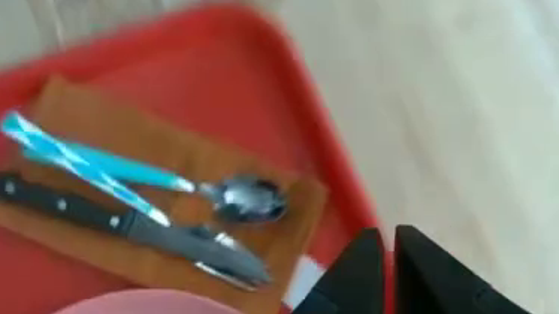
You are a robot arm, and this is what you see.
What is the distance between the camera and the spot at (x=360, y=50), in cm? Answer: 41.2
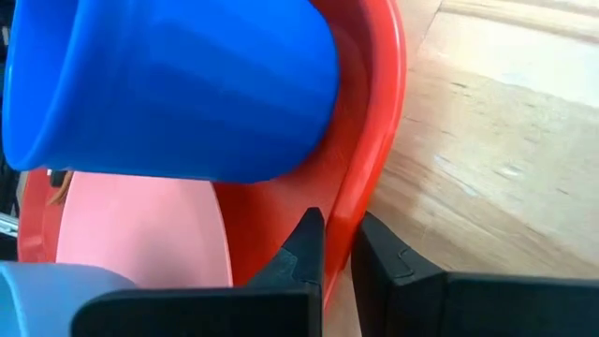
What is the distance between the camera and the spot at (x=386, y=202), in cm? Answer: 11.1
